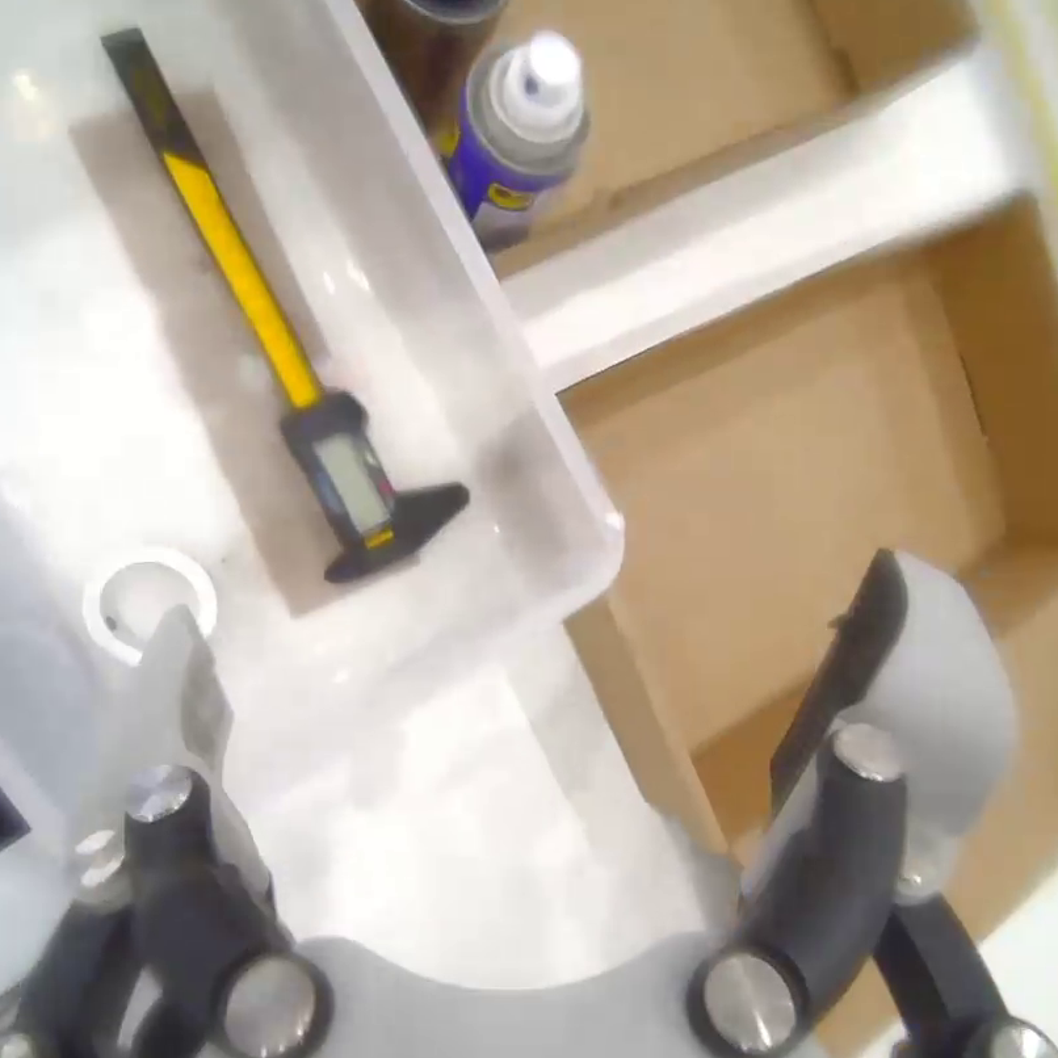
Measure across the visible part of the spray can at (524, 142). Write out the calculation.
True span ≈ 4.0 cm
Edge pixels: (458, 116), (577, 163)
Span in pixels = √((577 - 458)² + (163 - 116)²) = 128 px
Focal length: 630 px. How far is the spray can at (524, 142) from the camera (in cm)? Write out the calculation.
Depth = focal length × true span / span in pixels = 630 × 4.0 / 128 = 19.7 cm
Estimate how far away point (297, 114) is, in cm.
25.0
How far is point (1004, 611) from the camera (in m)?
0.347
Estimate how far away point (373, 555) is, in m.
0.274
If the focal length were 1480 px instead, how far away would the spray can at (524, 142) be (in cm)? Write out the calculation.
Depth = focal length × true span / span in pixels = 1480 × 4.0 / 128 = 46.2 cm
